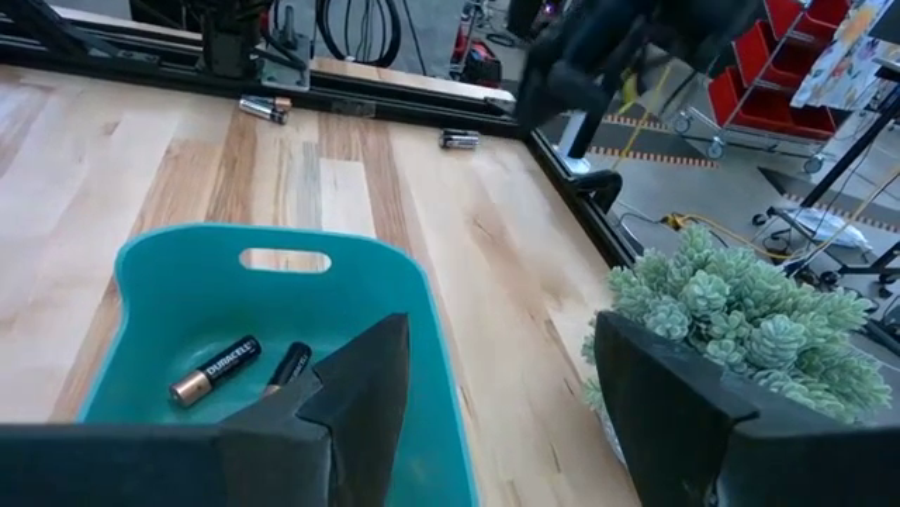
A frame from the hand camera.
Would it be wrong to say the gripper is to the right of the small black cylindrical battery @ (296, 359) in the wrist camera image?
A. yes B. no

B

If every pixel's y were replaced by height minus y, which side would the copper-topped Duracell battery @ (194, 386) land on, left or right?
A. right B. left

B

